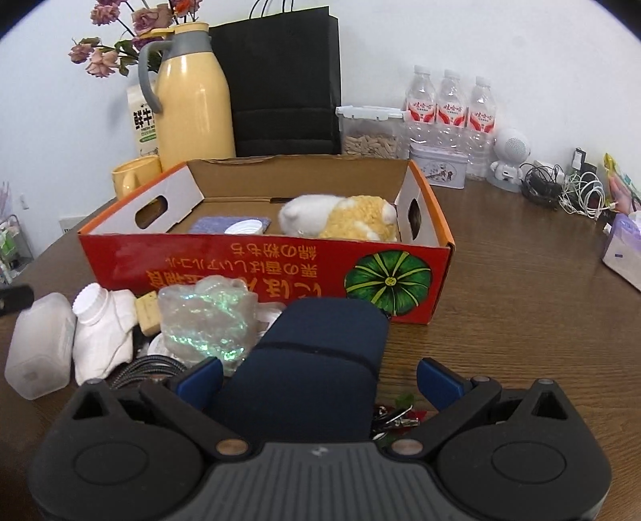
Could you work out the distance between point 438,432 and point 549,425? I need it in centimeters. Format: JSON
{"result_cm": 3.1}
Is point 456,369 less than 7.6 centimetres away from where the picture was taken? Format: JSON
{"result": false}
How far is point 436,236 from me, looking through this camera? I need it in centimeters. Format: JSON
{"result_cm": 20.2}
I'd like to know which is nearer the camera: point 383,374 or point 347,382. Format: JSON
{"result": "point 347,382"}
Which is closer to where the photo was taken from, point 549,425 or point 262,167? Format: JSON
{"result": "point 549,425"}
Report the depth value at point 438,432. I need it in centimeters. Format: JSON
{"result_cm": 6.1}
